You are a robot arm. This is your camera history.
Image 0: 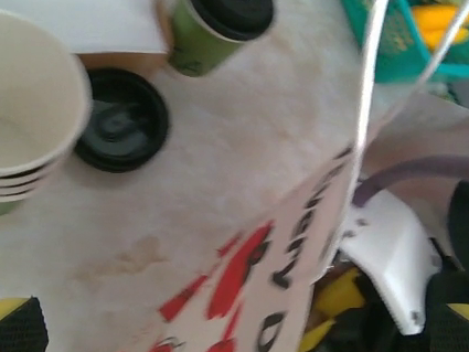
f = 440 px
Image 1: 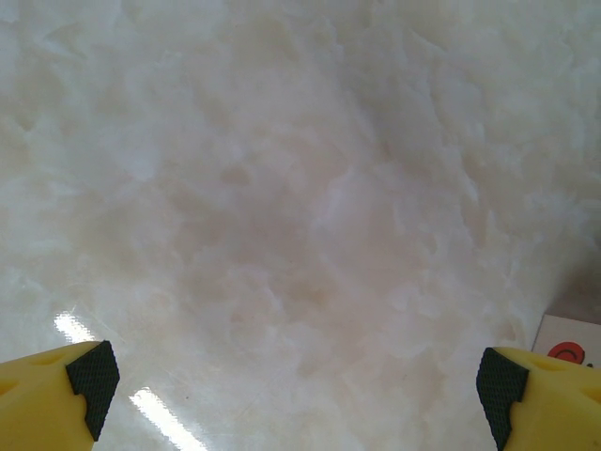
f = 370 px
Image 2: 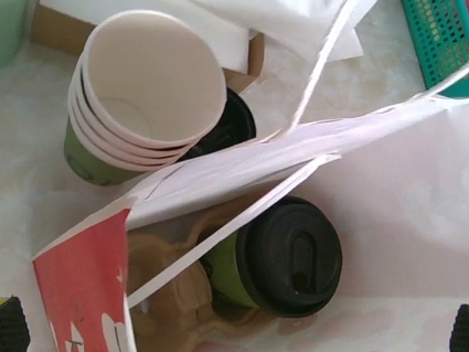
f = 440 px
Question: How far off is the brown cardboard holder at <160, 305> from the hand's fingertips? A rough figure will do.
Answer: Roughly 27 centimetres.

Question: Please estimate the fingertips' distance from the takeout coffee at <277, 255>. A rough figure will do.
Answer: Roughly 21 centimetres.

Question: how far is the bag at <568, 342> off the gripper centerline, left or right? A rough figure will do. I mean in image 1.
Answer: Right by 14 centimetres.

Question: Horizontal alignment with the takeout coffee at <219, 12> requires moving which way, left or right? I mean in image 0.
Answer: Left.

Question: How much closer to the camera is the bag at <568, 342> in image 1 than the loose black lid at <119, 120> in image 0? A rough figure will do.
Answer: 20 centimetres.

